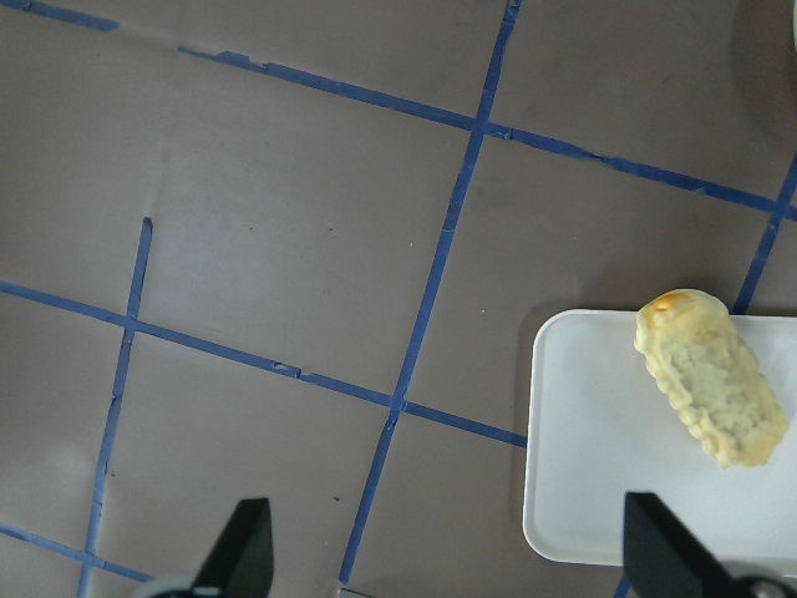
Question: which way to nudge the arm for the bread, left or right
A. left
B. right
Answer: B

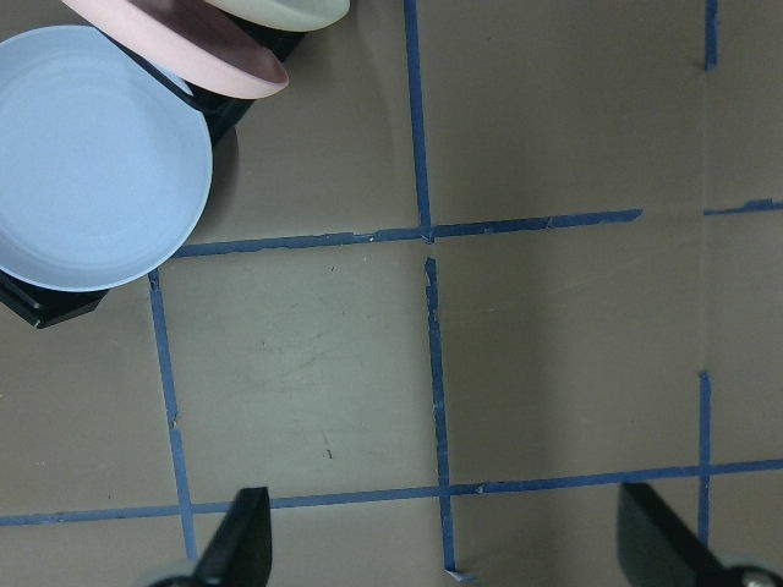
Question: which way to nudge the arm for the plate located at column 107, row 155, left or right
A. left
B. right
Answer: A

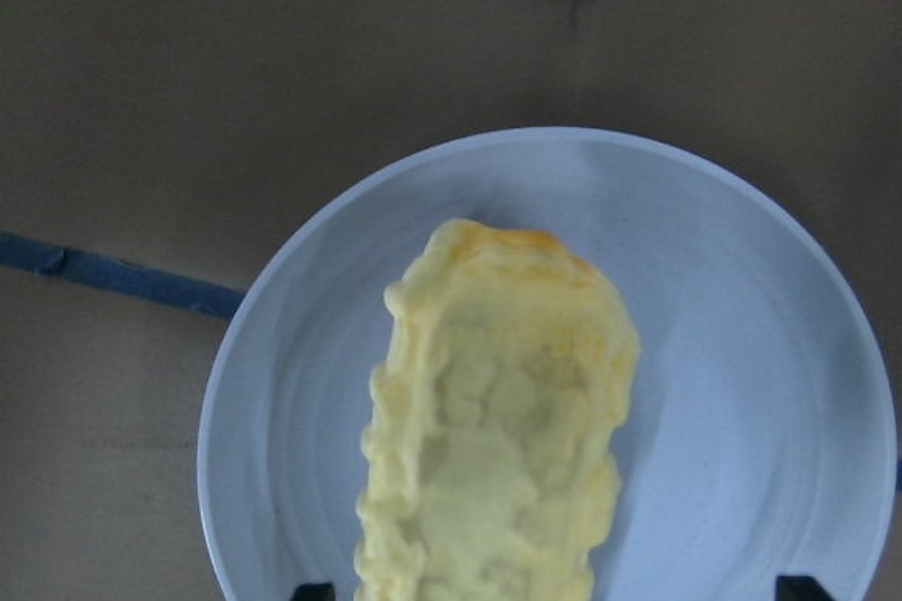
Question: which way to nudge the arm for the bread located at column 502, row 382, left or right
A. right
B. left
Answer: B

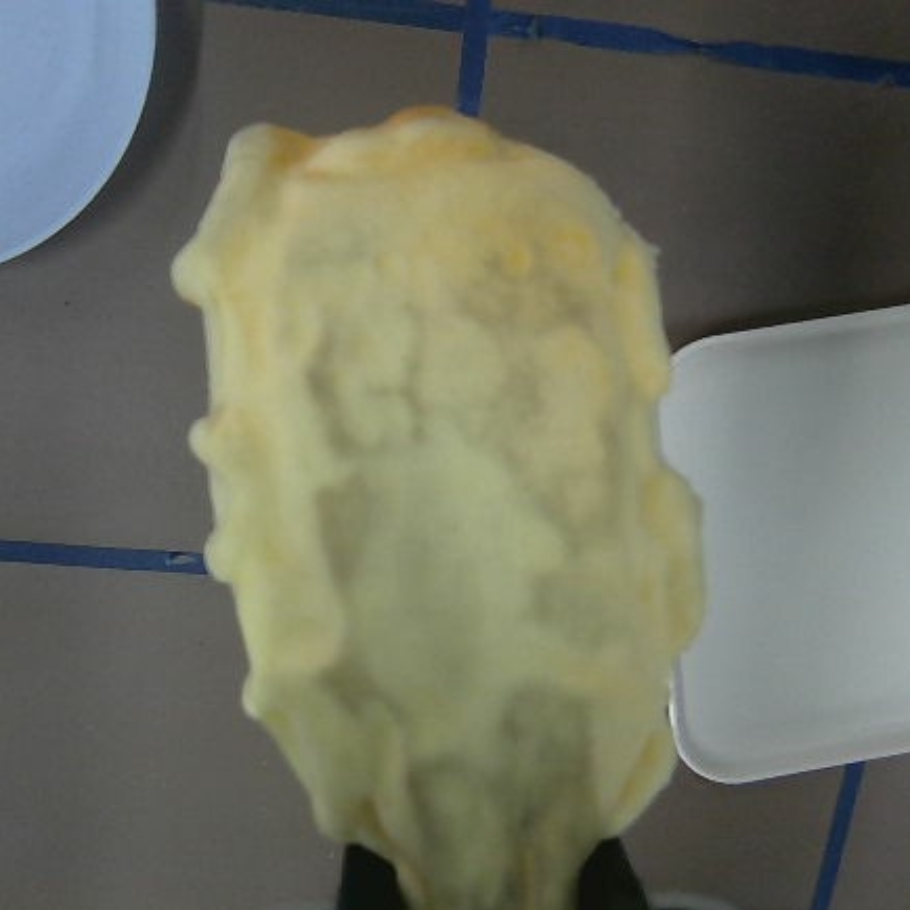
Question: which way to nudge the arm for the plate located at column 877, row 456, left or right
A. left
B. right
Answer: B

